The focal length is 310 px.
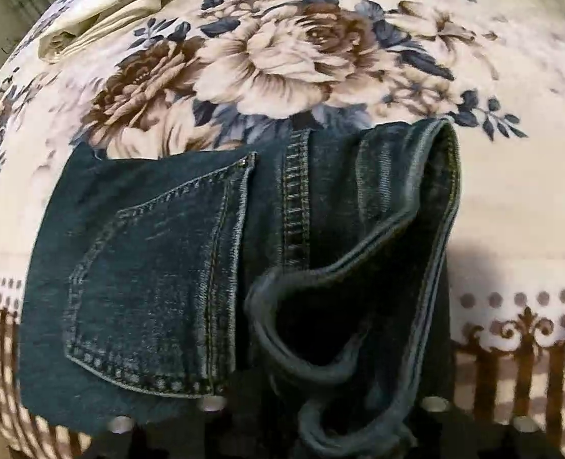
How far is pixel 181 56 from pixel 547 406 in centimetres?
44.5

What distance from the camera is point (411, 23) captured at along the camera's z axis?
0.830 ft

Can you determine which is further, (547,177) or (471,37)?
(471,37)

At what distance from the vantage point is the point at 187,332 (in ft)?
0.387

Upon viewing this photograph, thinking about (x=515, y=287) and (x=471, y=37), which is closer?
(x=515, y=287)

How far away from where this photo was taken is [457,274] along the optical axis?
161 millimetres

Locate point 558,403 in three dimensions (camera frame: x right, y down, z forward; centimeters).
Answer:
(17.6, 11.0, 11.3)

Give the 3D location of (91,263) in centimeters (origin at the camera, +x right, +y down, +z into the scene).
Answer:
(-11.3, 1.7, 15.5)

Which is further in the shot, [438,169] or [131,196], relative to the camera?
[131,196]

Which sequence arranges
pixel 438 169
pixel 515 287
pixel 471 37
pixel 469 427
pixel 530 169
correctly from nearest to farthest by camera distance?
1. pixel 469 427
2. pixel 438 169
3. pixel 515 287
4. pixel 530 169
5. pixel 471 37

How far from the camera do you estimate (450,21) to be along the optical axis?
0.818 ft

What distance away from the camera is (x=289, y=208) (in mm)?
117

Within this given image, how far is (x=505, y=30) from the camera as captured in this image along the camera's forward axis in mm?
238

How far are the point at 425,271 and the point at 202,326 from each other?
0.087 m

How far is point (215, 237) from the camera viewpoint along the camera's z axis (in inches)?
4.97

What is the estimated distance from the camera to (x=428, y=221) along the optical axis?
0.097 meters

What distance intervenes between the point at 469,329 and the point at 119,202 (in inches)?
8.83

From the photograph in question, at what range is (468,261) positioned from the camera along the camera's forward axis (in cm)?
16.2

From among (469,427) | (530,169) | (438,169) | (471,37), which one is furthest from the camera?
(471,37)

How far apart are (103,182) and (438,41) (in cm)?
31.8

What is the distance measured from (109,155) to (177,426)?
0.252 m

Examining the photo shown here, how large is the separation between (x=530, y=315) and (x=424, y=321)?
0.399 feet

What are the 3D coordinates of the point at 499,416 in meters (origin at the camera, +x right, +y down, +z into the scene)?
(0.127, 0.110, 0.123)
